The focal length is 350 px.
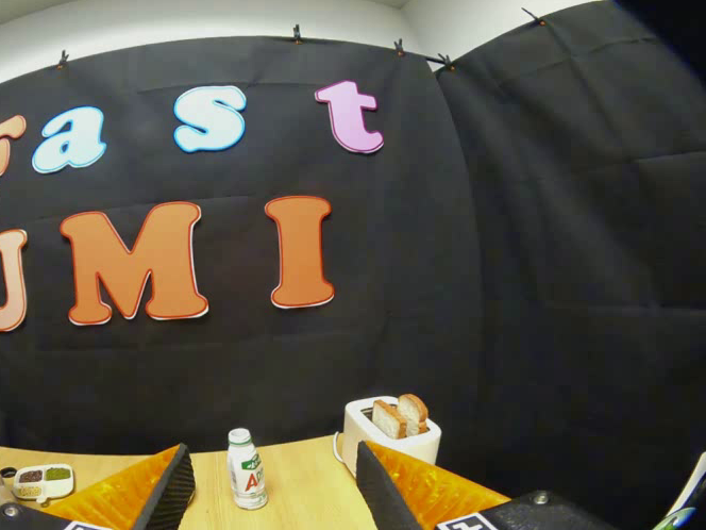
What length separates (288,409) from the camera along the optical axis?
0.810 m

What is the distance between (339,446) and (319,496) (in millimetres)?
201

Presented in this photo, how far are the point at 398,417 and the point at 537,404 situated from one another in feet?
1.664

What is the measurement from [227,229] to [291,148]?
297mm

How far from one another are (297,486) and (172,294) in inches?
22.29

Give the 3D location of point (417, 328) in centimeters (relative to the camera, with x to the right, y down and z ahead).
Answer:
(18.9, 19.9, 95.1)

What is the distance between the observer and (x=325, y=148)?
2.851 ft

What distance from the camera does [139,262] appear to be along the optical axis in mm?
681

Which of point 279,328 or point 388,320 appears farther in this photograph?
point 388,320

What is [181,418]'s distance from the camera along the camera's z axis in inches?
27.67

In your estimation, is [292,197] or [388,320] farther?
[388,320]

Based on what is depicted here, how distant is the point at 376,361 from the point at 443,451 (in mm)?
474

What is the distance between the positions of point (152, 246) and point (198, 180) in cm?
21.4

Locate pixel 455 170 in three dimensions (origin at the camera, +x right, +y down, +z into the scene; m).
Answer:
(0.339, -0.337, 1.016)

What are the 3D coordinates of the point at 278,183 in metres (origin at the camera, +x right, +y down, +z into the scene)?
(-0.179, -0.233, 0.817)

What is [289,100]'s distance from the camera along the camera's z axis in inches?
32.97

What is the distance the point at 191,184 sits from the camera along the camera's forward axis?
73.7cm

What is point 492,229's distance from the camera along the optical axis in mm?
952

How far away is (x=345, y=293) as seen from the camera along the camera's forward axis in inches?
34.34

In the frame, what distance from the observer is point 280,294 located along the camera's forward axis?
2.651ft
